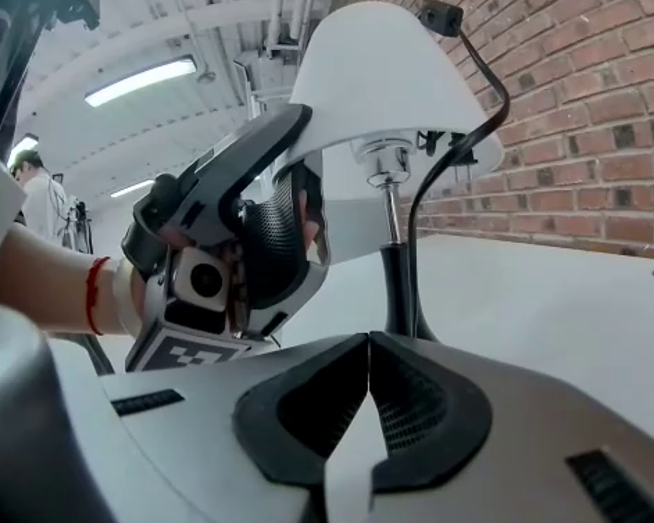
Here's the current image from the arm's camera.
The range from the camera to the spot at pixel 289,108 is 4.1 inches.
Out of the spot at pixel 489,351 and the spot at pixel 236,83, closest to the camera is the spot at pixel 489,351.
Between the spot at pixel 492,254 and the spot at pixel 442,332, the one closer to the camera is the spot at pixel 442,332.
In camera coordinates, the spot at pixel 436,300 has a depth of 13.2 inches.
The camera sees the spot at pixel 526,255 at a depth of 13.5 inches.
